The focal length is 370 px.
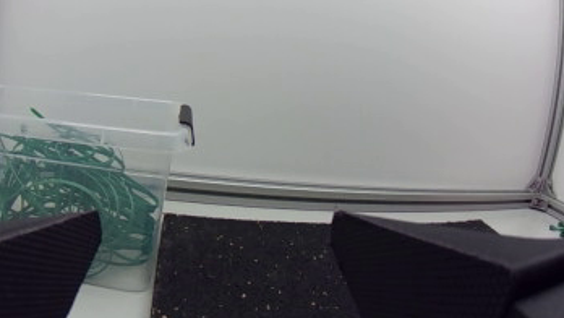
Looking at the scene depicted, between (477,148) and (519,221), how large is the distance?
0.676 ft

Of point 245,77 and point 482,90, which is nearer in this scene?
point 245,77

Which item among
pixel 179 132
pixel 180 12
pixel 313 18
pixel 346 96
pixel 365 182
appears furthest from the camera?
pixel 365 182

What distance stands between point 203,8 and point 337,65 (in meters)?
0.259

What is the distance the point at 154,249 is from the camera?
13.04 inches

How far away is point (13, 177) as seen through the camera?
0.885 ft

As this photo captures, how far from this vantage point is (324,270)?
437 mm

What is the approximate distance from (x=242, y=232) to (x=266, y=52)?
306 mm

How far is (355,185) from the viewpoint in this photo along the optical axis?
0.717m

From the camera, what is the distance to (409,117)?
715 millimetres

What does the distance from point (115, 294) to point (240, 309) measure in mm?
126

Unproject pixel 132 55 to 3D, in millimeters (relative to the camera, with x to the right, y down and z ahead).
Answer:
(-246, -170, 555)

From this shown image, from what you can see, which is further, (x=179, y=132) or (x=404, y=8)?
(x=404, y=8)

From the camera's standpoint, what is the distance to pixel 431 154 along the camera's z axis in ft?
2.481

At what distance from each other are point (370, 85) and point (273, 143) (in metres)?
0.215

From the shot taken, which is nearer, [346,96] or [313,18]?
[313,18]

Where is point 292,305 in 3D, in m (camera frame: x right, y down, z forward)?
(0.015, 0.151, 0.359)

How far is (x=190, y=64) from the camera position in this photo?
584 millimetres

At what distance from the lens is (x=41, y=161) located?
0.881 feet

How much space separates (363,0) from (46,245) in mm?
668

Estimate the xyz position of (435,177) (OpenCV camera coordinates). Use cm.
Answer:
(34.5, 4.7, 77.5)

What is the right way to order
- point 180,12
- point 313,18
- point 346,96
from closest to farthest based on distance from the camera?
point 180,12 < point 313,18 < point 346,96

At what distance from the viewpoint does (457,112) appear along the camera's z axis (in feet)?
2.448
